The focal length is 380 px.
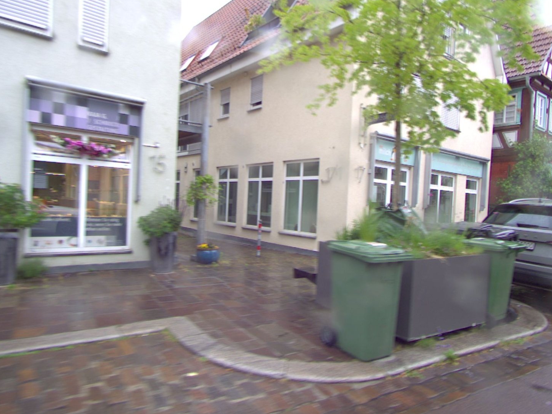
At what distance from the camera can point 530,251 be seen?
5990 millimetres

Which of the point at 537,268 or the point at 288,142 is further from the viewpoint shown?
the point at 288,142

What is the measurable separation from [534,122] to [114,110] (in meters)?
15.6

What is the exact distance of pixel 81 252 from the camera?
20.8 feet

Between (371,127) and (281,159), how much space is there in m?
2.70

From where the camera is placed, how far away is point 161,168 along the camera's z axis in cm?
721

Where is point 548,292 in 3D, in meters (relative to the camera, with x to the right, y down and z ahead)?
(3.97, 1.20, 5.76)

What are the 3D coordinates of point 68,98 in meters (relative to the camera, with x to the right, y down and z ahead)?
(-3.46, -1.73, 6.07)

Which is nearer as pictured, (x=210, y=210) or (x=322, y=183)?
(x=322, y=183)

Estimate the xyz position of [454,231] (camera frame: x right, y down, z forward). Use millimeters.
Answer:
(2177, 295, 4758)

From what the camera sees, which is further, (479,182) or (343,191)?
(479,182)

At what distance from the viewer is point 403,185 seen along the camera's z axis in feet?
36.5

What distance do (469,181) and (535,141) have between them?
2610 millimetres

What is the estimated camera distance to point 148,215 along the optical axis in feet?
21.5

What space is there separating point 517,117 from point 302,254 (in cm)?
1026

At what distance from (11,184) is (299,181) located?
695cm

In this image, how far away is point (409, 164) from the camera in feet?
36.5

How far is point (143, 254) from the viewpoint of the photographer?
7036 mm

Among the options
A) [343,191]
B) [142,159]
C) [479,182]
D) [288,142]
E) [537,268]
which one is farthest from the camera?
[479,182]

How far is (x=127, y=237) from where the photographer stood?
6916mm

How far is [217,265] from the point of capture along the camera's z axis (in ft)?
26.1

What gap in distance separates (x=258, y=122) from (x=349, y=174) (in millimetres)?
3986

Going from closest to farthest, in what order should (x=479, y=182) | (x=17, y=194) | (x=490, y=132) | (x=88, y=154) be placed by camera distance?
1. (x=17, y=194)
2. (x=88, y=154)
3. (x=479, y=182)
4. (x=490, y=132)
